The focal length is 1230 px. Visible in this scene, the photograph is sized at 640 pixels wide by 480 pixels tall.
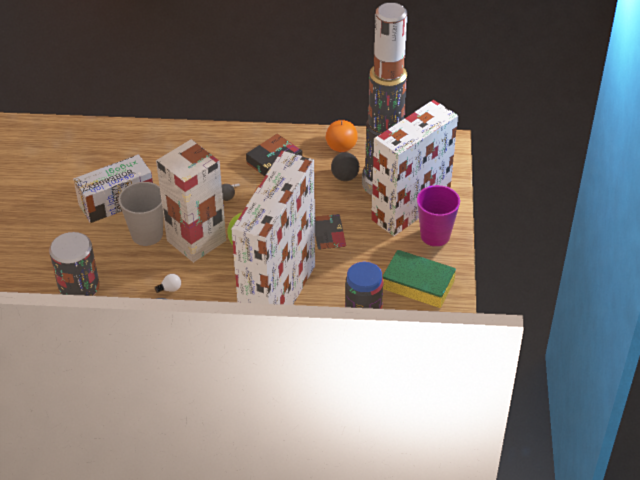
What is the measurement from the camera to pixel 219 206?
2230 millimetres

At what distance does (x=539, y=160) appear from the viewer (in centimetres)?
353.7

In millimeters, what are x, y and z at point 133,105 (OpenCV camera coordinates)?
(-563, -406, 3714)

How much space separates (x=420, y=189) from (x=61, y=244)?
0.66 meters

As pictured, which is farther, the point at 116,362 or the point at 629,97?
the point at 629,97

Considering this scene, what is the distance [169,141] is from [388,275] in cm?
58.6

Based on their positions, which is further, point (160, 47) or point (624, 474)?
point (160, 47)

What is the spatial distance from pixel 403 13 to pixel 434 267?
1.487 ft

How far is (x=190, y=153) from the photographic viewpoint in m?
2.17

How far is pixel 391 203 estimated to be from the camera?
225.7cm

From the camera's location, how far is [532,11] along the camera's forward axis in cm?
403.4

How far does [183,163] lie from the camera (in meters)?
2.15

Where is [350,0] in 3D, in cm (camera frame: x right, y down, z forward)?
(10.1, -79.4, 408.1)

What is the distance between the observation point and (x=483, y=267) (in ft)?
10.66

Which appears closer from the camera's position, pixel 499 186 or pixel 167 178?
pixel 167 178

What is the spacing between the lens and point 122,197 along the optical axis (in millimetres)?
2258

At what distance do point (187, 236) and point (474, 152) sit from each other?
1.52 metres
